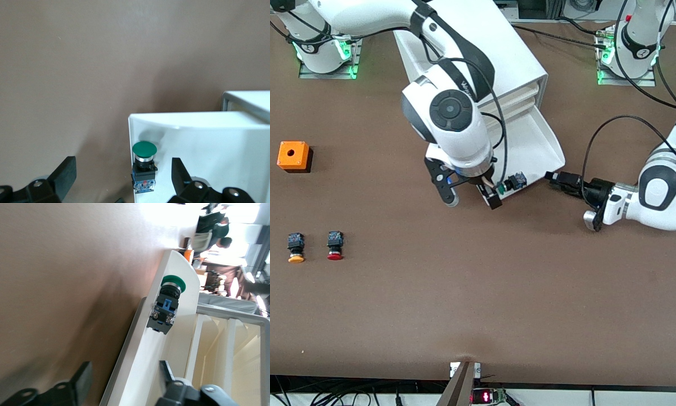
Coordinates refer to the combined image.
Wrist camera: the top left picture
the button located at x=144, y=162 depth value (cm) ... 25.3
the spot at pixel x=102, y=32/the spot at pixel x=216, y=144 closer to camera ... spot at pixel x=216, y=144
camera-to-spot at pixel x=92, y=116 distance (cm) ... 35.3
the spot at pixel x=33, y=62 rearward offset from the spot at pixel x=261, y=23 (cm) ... 4.8
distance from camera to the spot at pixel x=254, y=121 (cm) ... 20.7
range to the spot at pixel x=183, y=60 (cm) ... 30.7
